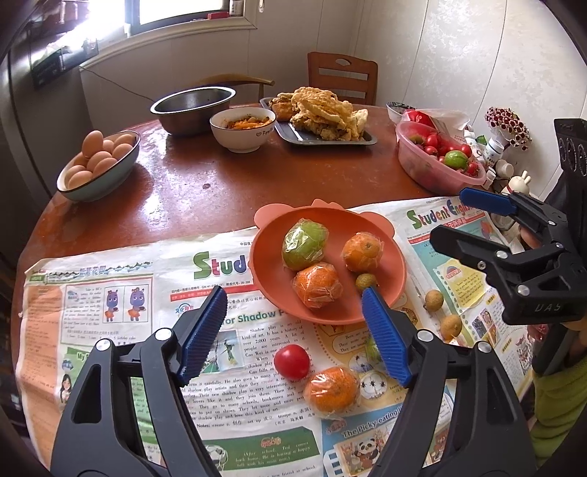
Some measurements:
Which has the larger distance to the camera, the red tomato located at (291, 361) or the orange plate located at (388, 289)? the orange plate
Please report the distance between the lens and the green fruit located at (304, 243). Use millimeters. 203 millimeters
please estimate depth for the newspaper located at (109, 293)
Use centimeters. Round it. 18 centimeters
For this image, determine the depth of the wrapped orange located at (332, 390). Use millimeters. 131 millimeters
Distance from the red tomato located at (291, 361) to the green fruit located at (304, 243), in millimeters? 102 millimeters
